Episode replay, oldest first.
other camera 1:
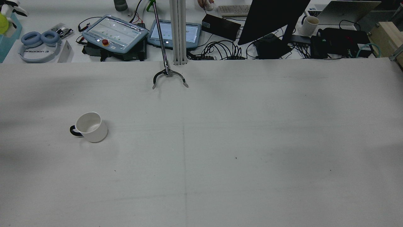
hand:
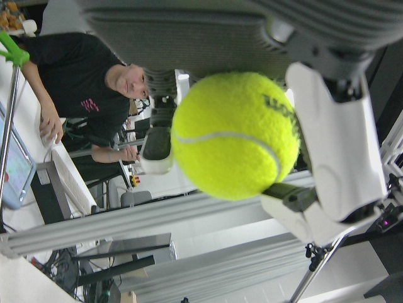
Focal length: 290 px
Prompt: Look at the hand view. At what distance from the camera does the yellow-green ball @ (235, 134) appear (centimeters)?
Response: 10.3

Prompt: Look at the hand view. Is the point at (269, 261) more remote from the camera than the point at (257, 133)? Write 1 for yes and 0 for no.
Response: 1

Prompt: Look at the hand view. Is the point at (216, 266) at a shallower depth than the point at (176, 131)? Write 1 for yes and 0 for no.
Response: 0

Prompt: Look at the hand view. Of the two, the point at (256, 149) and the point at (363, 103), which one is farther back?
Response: point at (256, 149)

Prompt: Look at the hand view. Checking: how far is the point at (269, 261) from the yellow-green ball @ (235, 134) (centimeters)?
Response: 270.0

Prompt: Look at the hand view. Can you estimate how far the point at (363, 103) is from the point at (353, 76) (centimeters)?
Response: 0.9

